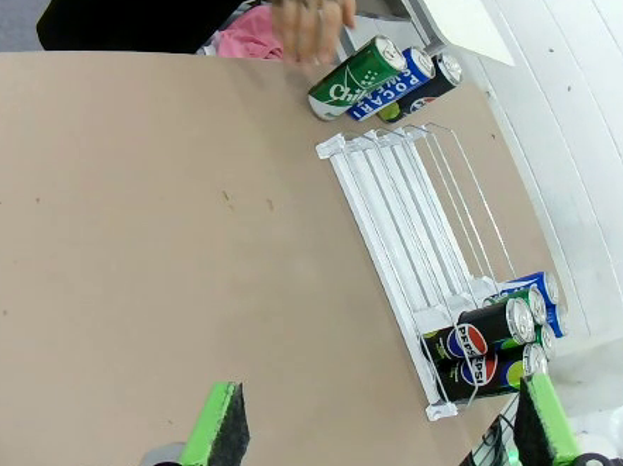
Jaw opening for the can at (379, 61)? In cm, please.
4.5 centimeters or so.
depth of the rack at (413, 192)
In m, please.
I'd say 0.745 meters.
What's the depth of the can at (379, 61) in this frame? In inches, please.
Looks like 22.1 inches.
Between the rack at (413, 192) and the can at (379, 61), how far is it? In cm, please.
~24.1 centimeters
